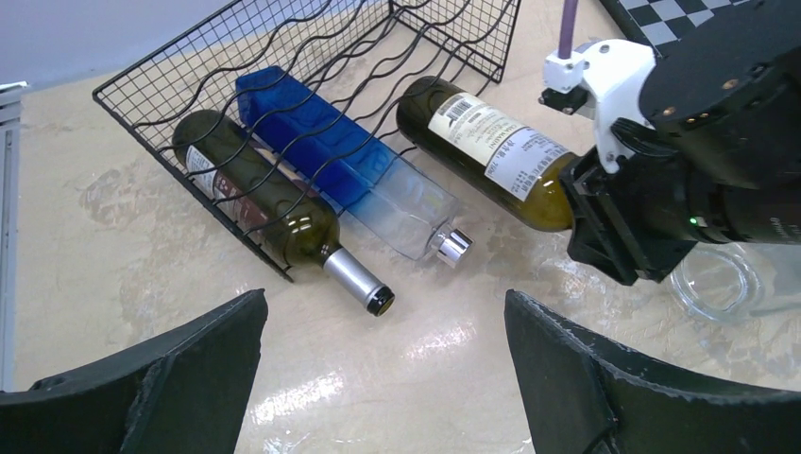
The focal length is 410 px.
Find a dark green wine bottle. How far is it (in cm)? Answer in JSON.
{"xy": [298, 238], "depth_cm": 37.5}
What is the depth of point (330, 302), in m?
0.42
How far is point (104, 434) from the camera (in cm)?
6.5
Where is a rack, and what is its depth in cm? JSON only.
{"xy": [443, 38], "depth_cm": 56.6}
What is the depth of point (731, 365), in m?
0.39
